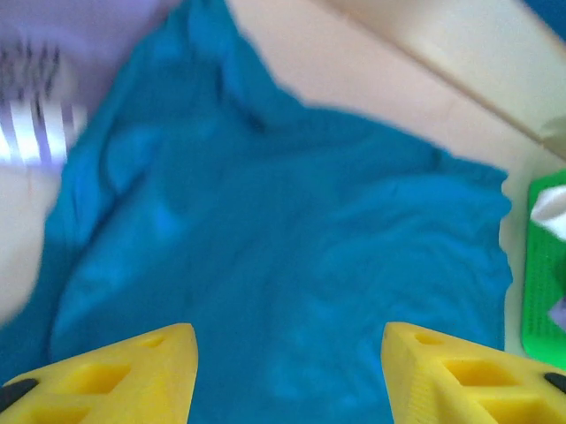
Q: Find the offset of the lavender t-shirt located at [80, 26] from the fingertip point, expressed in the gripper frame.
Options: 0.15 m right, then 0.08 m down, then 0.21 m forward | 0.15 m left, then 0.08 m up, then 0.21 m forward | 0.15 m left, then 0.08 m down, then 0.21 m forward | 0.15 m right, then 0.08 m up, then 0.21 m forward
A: 0.15 m left, then 0.08 m up, then 0.21 m forward
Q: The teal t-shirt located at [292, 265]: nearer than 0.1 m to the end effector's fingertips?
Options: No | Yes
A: No
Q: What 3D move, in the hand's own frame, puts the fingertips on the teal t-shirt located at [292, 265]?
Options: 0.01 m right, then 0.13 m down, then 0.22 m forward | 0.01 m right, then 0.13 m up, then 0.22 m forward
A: 0.01 m right, then 0.13 m down, then 0.22 m forward
